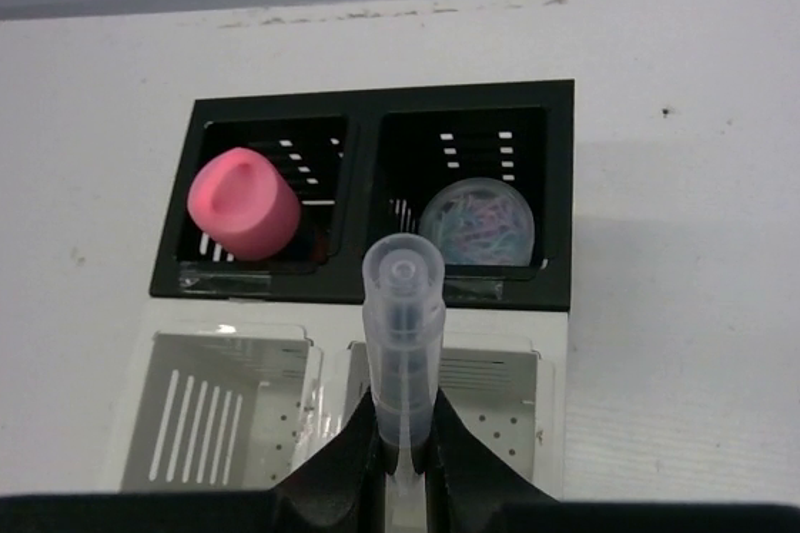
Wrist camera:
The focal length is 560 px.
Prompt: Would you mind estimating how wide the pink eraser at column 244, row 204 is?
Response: 4.7 centimeters

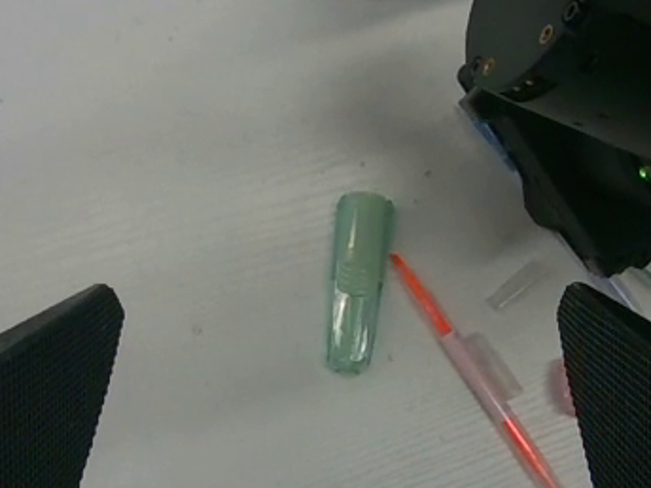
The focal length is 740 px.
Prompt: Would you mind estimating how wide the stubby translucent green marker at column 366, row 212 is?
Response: 2.2 centimeters

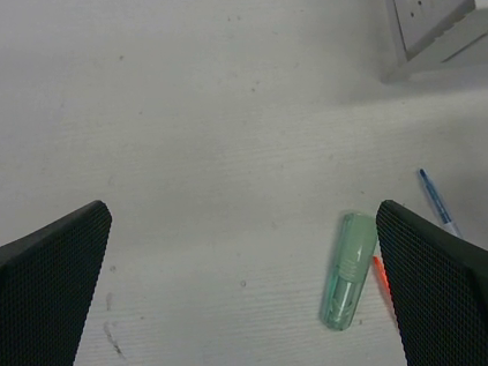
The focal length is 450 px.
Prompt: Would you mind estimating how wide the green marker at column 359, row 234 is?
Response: 2.5 centimeters

